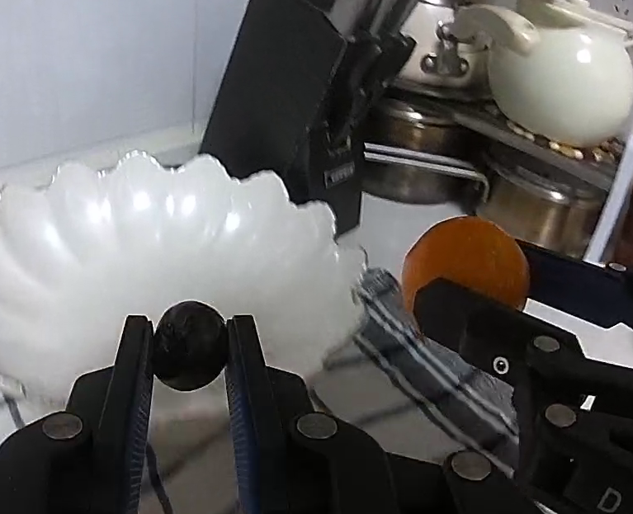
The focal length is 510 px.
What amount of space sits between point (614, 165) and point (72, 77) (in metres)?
0.52

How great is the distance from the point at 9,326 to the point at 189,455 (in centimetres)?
15.2

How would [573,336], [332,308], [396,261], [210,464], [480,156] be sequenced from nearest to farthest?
[573,336], [210,464], [332,308], [396,261], [480,156]

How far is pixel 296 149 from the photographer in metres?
0.41

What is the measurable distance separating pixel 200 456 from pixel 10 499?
0.794ft

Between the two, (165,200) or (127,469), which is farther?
(165,200)

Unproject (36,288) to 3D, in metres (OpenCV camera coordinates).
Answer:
(-0.208, 0.028, 0.340)

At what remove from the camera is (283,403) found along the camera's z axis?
89 mm

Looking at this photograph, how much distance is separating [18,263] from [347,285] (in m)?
0.24

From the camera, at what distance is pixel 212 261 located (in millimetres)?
416

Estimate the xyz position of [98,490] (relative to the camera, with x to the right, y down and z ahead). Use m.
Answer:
(-0.029, 0.035, 0.063)

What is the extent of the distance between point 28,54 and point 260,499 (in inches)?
16.47

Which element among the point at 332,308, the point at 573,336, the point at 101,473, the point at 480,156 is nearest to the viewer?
the point at 101,473

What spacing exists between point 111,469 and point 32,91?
41.0 centimetres

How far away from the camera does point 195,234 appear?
0.43 meters

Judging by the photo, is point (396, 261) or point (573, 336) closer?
point (573, 336)

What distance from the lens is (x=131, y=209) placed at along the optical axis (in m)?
0.41

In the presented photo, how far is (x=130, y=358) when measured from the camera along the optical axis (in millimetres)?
95

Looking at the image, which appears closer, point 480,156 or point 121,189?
point 121,189

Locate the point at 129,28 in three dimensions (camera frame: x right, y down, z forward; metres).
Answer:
(-0.167, -0.213, 0.414)

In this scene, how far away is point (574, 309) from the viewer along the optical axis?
0.16 metres

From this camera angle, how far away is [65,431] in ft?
0.23

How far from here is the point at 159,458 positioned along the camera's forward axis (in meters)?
0.27
